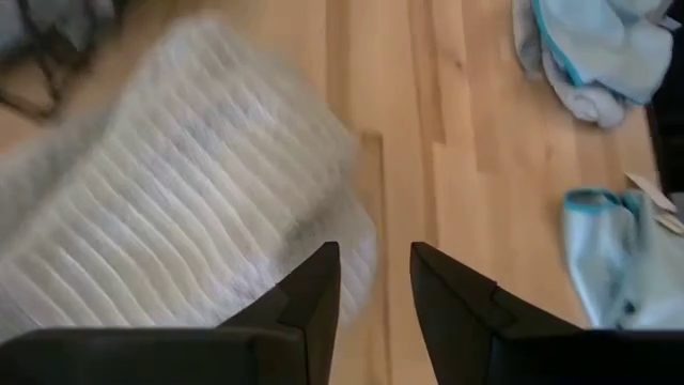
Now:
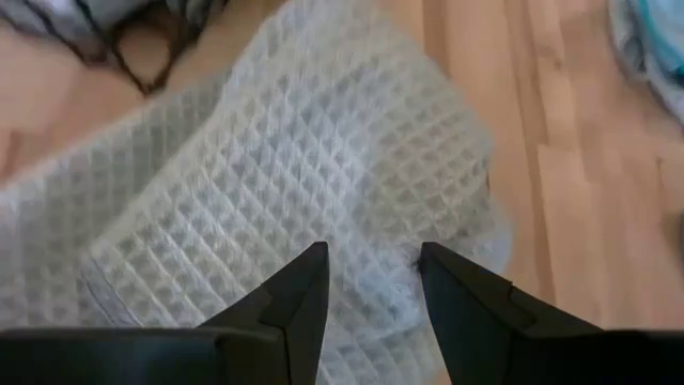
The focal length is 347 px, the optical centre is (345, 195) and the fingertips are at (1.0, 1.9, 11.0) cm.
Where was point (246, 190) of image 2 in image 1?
[132, 209]
